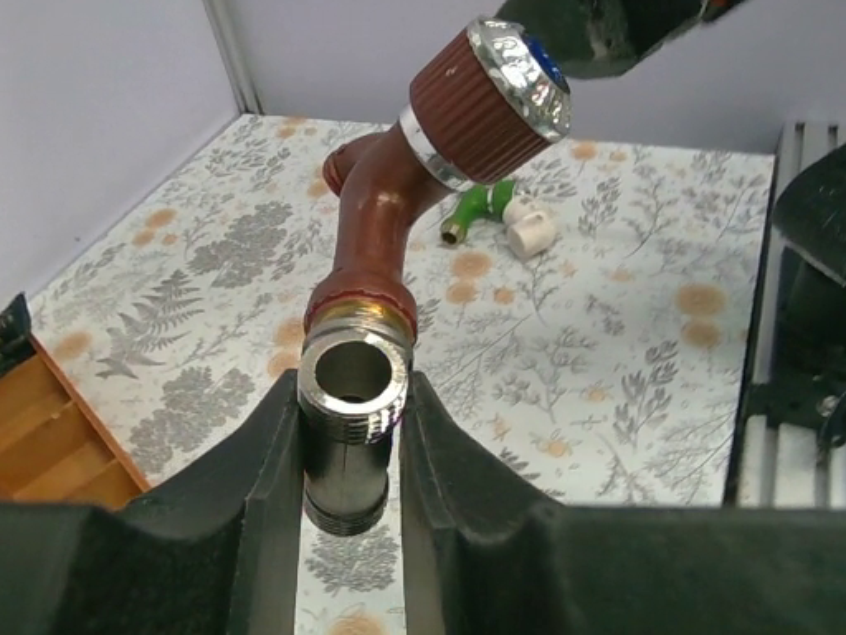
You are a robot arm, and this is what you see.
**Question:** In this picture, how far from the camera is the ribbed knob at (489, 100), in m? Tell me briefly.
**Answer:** The estimated depth of the ribbed knob at (489, 100) from the camera is 0.148 m.

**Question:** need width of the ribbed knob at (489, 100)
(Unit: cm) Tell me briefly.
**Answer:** The ribbed knob at (489, 100) has a width of 3.4 cm.

